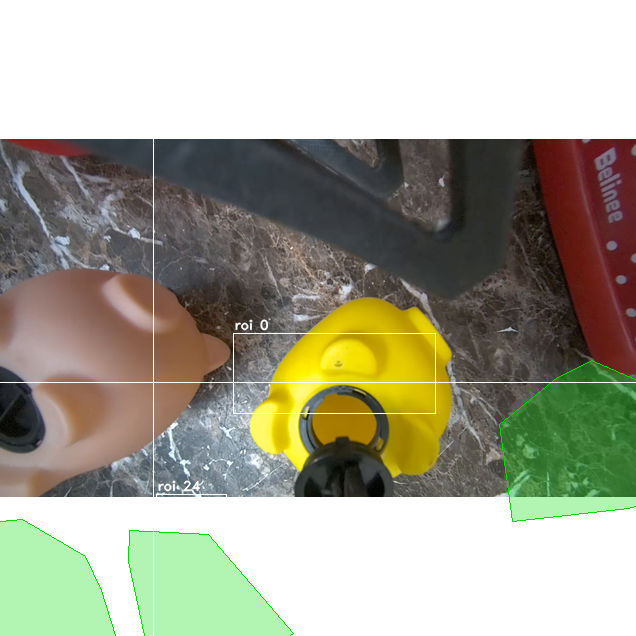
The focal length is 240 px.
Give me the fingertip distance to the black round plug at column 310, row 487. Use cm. The separation between the fingertips and the black round plug at column 310, row 487 measures 1.4 centimetres.
